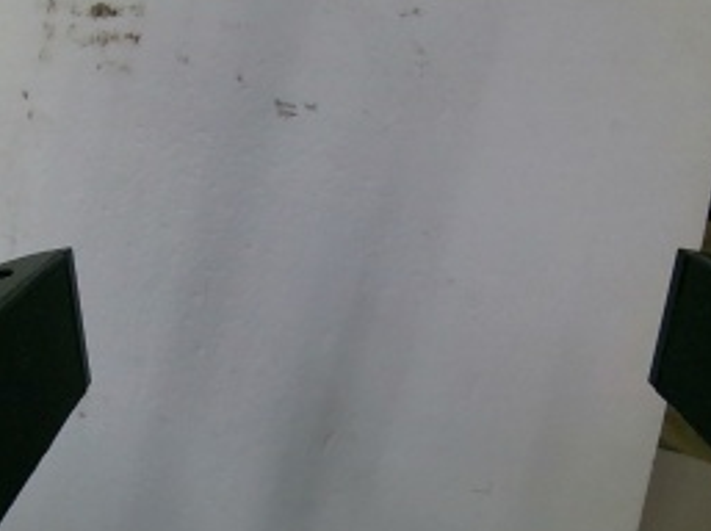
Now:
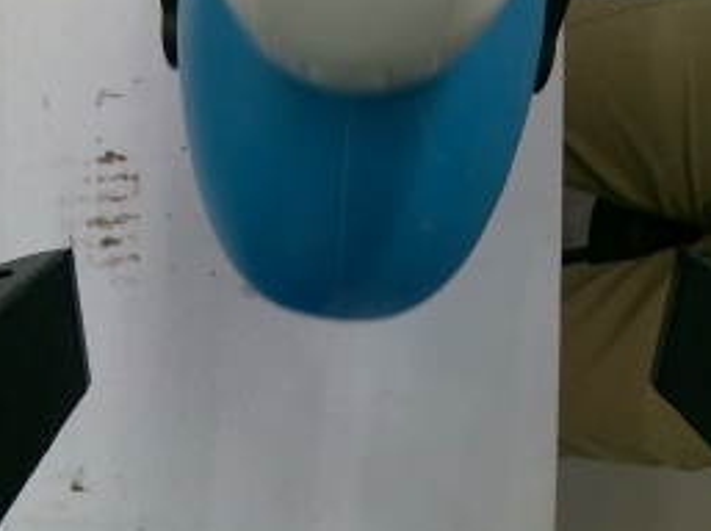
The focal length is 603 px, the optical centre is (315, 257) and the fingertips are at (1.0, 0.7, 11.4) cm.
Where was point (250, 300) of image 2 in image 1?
[284, 121]
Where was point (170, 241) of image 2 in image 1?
[186, 23]
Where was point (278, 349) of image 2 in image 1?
[310, 196]
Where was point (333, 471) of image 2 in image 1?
[356, 377]
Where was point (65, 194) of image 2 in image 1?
out of view
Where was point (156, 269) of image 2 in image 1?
[160, 59]
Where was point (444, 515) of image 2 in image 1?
[496, 462]
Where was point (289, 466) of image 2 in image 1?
[297, 359]
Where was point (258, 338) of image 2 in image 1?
[285, 177]
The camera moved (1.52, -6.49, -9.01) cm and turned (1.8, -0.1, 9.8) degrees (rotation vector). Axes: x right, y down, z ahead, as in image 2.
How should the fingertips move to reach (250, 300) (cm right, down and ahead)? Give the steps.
In image 1: (284, 121)
Lens distortion: small
Corrected for the turn = (284, 121) rotated by (-1.8, 0.1, -9.8) degrees = (264, 148)
Disparity in y = 148 - 300 = -152 px
Pixels from centre = 148 - 257 = -109 px
Depth = (focal length * move down - pixels from centre * move ahead) / disparity = (603 * (-6.49) - (-109) * (-9.01)) / (-152) = (-3913.47 - 982.09) / (-152) = -4895.56 / (-152) = 32.2 cm
Right of the camera = (x - centre x) * depth / focal length = (250 - 315) * 32.2 / 603 = -3.5 cm
Down from the camera = (y - centre y) * depth / focal length = (300 - 257) * 32.2 / 603 = 2.3 cm
From the fingertips = (right, down, depth) - fingertips = (-3.5, 2.3, 32.2) - (1.0, 0.7, 11.4) = (-4.5, 1.6, 20.8) cm
Between the fingers? no
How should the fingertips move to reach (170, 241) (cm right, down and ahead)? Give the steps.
In image 1: (186, 23)
Lens distortion: small
Corrected for the turn = (186, 23) rotated by (-1.8, 0.1, -9.8) degrees = (153, 69)
Disparity in y = 69 - 241 = -172 px
Pixels from centre = 69 - 257 = -188 px
Depth = (focal length * move down - pixels from centre * move ahead) / disparity = (603 * (-6.49) - (-188) * (-9.01)) / (-172) = (-3913.47 - 1693.88) / (-172) = -5607.35 / (-172) = 32.6 cm
Right of the camera = (x - centre x) * depth / focal length = (170 - 315) * 32.6 / 603 = -7.8 cm
Down from the camera = (y - centre y) * depth / focal length = (241 - 257) * 32.6 / 603 = -0.9 cm
From the fingertips = (right, down, depth) - fingertips = (-7.8, -0.9, 32.6) - (1.0, 0.7, 11.4) = (-8.8, -1.6, 21.2) cm
Between the fingers? no
